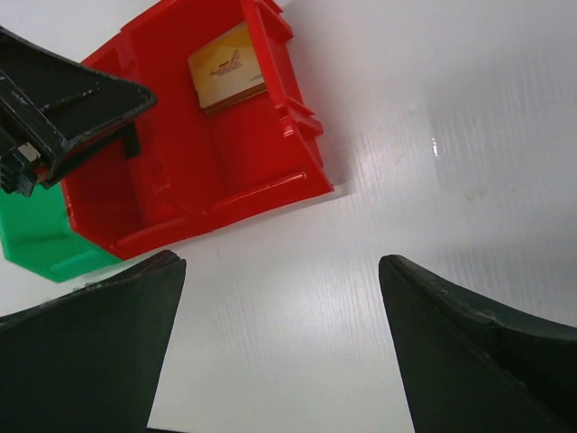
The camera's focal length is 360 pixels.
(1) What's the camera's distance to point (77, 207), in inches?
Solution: It's 12.6 inches away.
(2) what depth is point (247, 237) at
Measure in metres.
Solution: 0.336 metres or so.
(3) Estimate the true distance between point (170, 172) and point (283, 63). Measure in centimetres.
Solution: About 12.5 centimetres apart.
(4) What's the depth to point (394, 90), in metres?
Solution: It's 0.274 metres away.
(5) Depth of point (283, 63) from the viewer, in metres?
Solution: Somewhere near 0.275 metres.
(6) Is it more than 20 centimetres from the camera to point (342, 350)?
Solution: Yes.
